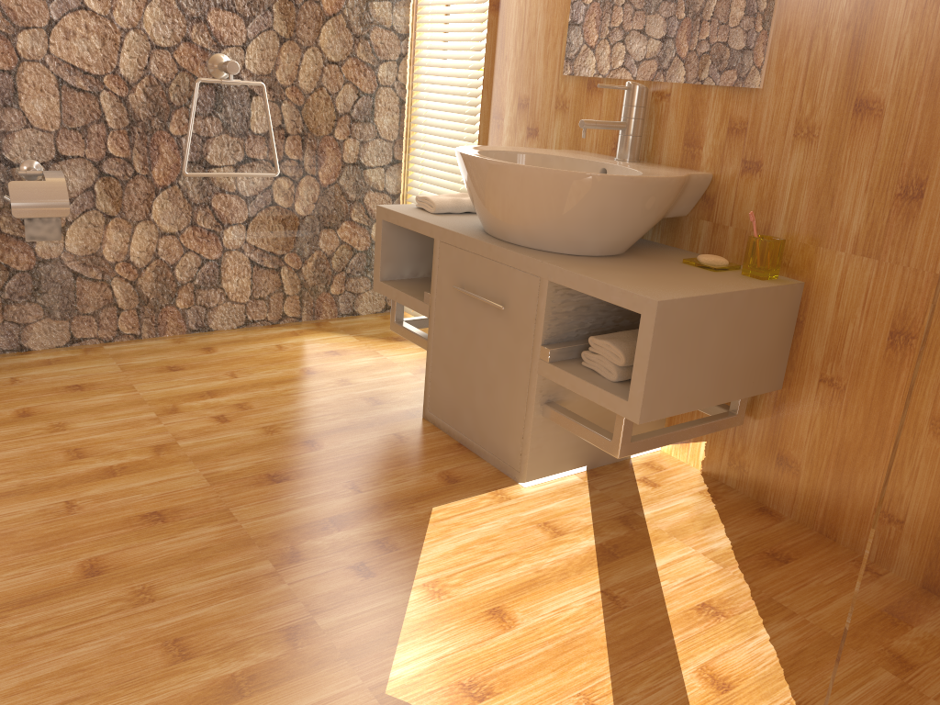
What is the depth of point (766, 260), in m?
1.853
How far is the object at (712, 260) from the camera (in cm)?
196.9
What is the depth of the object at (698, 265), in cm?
197.1
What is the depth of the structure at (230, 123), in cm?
269.1
